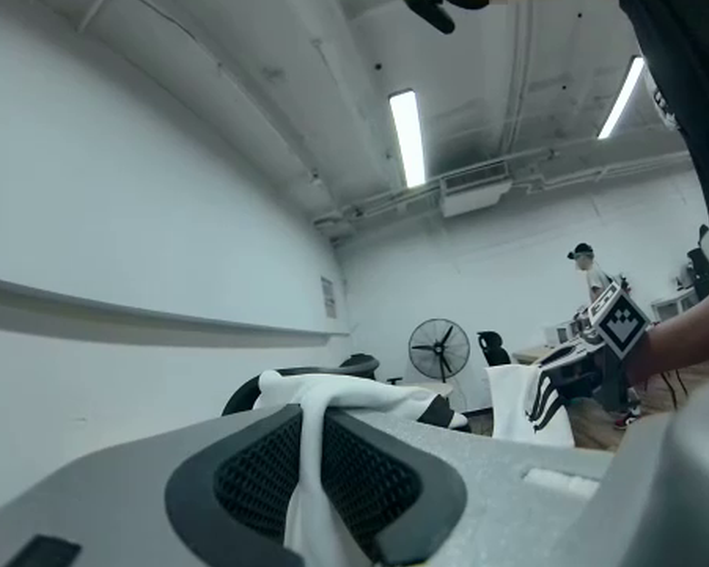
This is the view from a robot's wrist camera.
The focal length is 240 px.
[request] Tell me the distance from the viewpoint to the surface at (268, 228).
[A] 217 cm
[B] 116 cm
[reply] A
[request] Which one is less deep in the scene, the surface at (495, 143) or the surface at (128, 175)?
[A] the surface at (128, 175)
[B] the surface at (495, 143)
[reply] A
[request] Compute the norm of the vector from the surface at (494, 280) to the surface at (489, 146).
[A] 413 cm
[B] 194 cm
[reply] B
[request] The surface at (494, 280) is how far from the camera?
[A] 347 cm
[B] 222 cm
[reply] A
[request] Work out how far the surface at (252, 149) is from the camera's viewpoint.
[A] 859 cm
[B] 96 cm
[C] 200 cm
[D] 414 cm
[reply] C
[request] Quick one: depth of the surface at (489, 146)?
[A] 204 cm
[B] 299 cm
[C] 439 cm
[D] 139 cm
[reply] B
